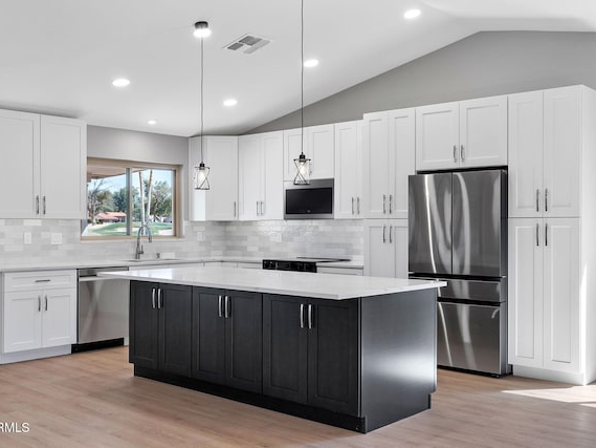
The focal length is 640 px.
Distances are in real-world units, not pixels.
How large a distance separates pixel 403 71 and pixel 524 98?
1.65m

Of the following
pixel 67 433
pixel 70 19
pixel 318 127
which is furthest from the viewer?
pixel 318 127

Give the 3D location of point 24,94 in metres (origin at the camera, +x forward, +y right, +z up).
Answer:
(5.97, -2.56, 1.21)

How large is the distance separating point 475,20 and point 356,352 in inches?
135

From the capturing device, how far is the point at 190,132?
7896mm

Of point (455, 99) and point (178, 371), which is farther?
point (455, 99)

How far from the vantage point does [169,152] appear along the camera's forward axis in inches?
311

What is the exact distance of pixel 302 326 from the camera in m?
4.12

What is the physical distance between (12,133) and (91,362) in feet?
7.63

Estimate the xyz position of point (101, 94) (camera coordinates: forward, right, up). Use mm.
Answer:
(6274, -1936, 1266)

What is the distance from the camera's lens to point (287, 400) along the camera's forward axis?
13.8ft

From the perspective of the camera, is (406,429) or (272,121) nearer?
(406,429)

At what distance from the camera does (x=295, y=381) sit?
13.6 ft

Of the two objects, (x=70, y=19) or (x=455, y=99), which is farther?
(x=455, y=99)

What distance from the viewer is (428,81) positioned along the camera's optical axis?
6.49m

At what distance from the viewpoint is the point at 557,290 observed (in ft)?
17.0

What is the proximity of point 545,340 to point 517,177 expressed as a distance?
4.42 ft

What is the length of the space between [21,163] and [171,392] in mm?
2893

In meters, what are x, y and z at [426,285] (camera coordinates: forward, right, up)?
(4.29, 0.86, -0.41)

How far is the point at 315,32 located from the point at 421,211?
1841mm

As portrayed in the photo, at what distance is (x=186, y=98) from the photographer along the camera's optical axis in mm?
6723

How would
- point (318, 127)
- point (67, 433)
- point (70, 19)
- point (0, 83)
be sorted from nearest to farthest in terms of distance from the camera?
point (67, 433) < point (70, 19) < point (0, 83) < point (318, 127)

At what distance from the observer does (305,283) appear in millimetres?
4275
